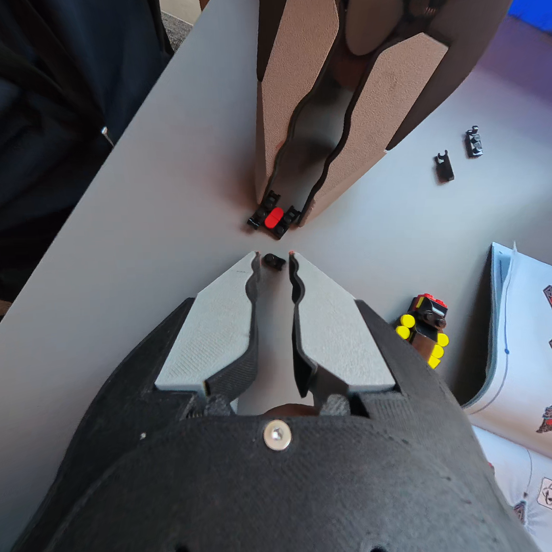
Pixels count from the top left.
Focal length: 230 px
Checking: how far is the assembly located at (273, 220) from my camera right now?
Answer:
Approximately 0.155 m.
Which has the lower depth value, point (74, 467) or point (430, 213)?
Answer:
Point (74, 467).
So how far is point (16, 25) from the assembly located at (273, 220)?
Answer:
Approximately 0.195 m.
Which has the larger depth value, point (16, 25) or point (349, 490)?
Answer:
Point (16, 25).
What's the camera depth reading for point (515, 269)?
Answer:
Approximately 0.161 m.
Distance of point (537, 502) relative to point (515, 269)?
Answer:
Approximately 0.147 m.
